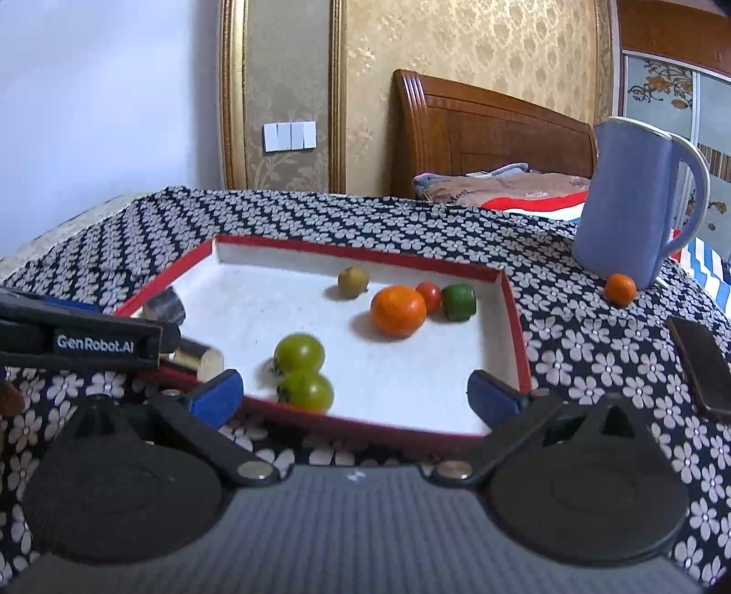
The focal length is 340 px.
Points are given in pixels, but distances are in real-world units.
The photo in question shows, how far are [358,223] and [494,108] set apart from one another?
49.96 inches

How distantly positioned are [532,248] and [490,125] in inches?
45.38

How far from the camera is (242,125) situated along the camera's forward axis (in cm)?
90.3

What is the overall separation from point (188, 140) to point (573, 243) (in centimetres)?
107.6

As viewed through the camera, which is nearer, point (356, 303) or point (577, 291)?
point (356, 303)

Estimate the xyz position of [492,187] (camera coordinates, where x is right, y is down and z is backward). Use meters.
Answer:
(0.497, -0.372, -1.126)

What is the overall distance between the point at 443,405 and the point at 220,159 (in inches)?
39.27

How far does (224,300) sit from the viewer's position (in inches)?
12.53

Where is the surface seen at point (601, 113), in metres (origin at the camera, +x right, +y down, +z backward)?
(1.962, -1.407, -1.895)

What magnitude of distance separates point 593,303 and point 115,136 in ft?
3.929

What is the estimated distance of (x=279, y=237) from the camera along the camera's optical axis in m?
0.471

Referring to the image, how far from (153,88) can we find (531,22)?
1906 mm

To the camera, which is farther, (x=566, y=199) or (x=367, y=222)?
(x=566, y=199)

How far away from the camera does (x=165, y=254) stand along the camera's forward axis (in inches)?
16.50

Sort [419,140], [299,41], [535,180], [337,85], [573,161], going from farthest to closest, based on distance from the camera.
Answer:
[573,161] > [535,180] > [419,140] > [337,85] > [299,41]

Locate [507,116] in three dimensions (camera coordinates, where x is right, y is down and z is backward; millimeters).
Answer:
(740, -843, -1376)

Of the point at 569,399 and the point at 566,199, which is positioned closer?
the point at 569,399

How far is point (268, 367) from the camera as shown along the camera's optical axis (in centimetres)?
24.5

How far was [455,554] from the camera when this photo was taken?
0.119 feet

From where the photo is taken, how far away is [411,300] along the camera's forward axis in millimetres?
263

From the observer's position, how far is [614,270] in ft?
1.229

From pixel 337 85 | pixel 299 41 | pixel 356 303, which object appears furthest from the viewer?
pixel 337 85

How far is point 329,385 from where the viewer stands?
0.655 feet
